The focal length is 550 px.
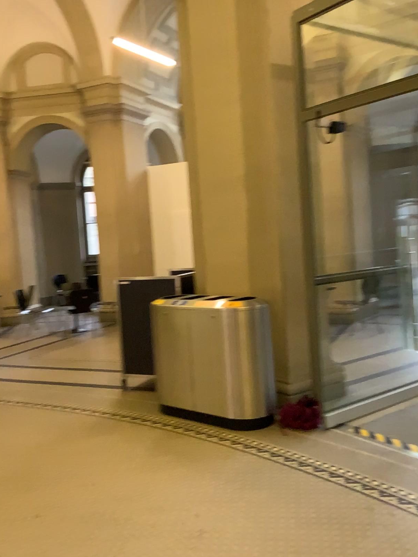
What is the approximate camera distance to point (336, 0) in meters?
4.00

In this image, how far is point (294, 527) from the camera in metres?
2.94

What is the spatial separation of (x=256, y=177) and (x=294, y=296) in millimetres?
1119

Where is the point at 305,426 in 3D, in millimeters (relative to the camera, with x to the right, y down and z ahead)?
(726, 1114, 4233)

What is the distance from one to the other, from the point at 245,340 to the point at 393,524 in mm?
1800

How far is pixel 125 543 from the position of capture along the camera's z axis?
2.90 m

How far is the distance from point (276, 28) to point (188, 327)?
8.86 ft

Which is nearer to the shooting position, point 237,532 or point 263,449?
point 237,532

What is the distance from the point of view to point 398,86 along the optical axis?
147 inches

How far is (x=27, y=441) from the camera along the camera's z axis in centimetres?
443

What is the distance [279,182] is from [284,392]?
6.01 ft

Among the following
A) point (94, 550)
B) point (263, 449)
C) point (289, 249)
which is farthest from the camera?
point (289, 249)

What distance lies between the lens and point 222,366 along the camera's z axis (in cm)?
443

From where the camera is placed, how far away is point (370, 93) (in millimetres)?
3883

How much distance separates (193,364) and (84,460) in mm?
1157

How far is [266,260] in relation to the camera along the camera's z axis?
16.4 ft

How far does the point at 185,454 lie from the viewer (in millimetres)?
3979

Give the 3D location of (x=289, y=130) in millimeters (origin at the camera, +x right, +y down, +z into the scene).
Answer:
(691, -1268, 4707)

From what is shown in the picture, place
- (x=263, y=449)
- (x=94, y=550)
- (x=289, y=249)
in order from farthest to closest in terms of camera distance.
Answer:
(x=289, y=249), (x=263, y=449), (x=94, y=550)

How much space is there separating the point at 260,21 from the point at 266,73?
47 cm

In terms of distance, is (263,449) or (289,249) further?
(289,249)

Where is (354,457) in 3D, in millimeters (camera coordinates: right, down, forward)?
(969, 1191, 3749)
